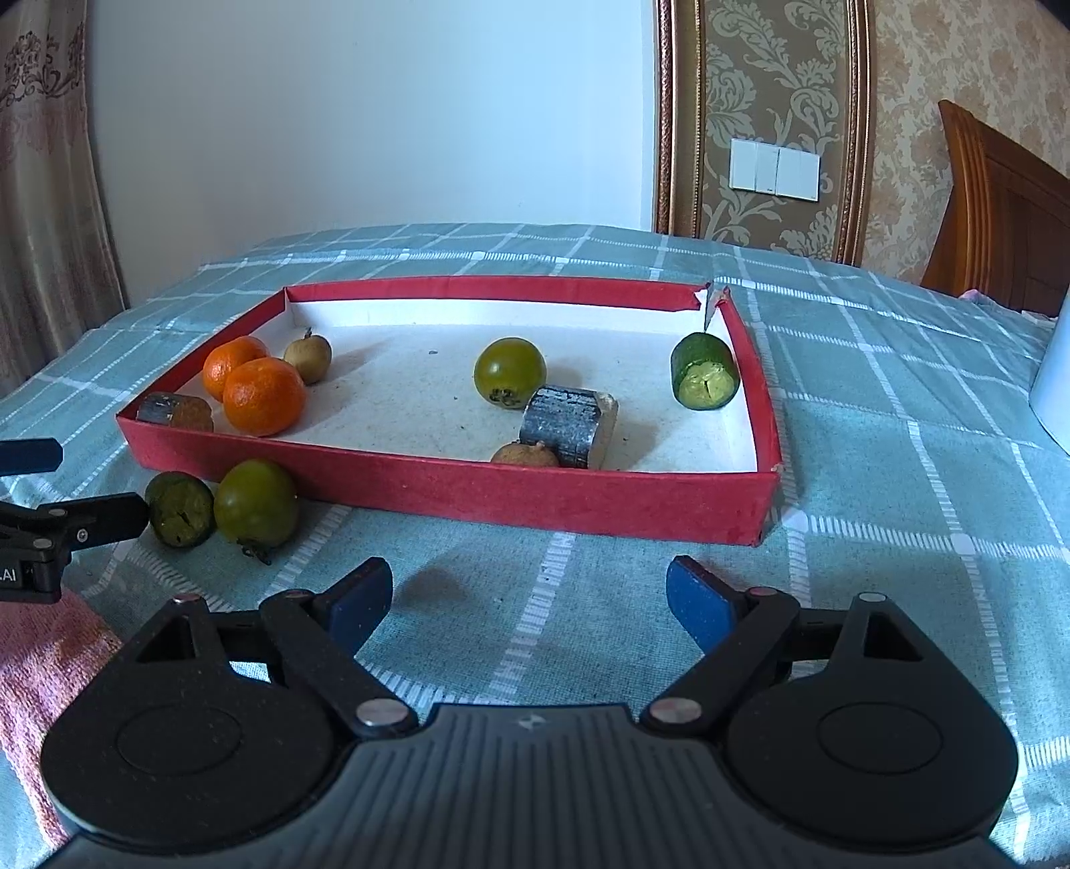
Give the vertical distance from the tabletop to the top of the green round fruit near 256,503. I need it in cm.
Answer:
2.9 cm.
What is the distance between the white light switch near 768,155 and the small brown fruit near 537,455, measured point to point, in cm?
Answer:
80.0 cm.
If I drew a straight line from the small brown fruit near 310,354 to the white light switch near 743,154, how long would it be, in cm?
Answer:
76.5 cm.
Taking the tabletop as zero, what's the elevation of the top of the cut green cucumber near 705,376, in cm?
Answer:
3.4 cm.
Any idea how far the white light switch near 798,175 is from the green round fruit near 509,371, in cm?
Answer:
78.5 cm.
